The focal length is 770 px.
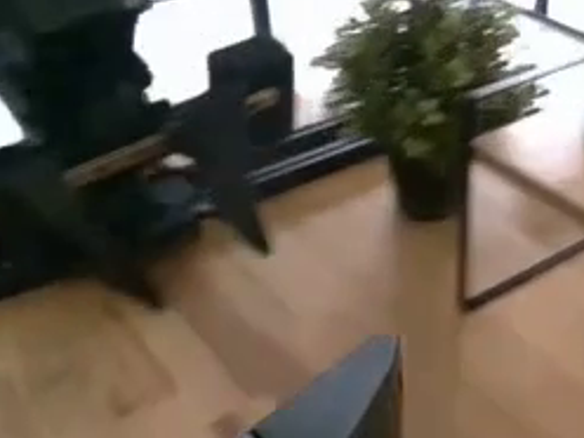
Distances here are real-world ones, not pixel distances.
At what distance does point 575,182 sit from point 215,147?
0.216 m

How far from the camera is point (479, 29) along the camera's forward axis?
22.30 inches

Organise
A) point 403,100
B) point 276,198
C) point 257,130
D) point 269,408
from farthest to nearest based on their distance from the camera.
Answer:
point 276,198 → point 403,100 → point 269,408 → point 257,130

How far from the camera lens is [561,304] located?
0.570 meters

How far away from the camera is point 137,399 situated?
0.549 meters

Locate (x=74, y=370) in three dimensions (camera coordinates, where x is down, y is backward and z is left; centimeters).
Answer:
(10.8, -58.3, 14.9)

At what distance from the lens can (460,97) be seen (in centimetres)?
54.7

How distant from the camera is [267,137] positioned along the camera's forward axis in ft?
1.301

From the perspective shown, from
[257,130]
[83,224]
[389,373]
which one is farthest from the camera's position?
[257,130]

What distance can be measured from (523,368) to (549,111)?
184 mm

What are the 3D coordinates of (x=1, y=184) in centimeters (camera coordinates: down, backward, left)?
(-1.3, -32.9, 11.0)

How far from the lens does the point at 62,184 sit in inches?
13.44

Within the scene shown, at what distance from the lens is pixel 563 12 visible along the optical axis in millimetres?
3239

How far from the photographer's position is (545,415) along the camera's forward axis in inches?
19.06

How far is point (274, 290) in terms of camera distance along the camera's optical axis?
0.629 meters

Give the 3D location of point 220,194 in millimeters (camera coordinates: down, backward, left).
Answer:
(-12, -387, 32)

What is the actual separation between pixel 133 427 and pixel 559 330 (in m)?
0.306

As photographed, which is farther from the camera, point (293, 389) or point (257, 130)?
point (293, 389)

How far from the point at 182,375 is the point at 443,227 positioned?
0.261 metres

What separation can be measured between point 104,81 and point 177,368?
0.263 metres

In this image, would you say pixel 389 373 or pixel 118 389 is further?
pixel 118 389

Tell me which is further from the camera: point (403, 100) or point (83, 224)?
point (403, 100)

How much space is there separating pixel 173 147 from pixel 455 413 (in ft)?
0.848
